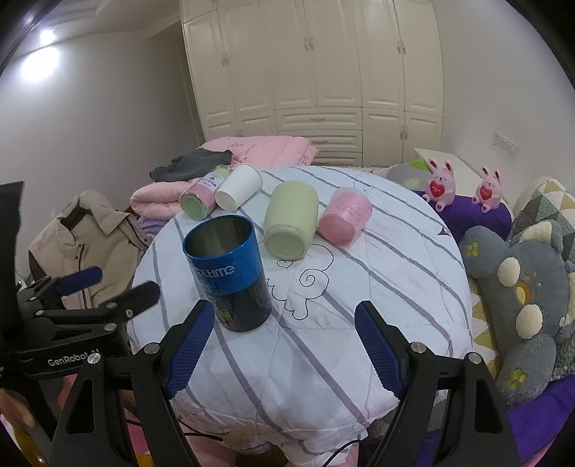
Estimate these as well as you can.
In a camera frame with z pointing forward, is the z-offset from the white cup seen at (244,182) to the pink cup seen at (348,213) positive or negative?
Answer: Negative.
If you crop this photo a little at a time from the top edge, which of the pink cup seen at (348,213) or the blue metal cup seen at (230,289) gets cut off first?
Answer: The pink cup.
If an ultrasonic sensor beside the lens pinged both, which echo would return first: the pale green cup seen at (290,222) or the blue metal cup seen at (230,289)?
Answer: The blue metal cup.
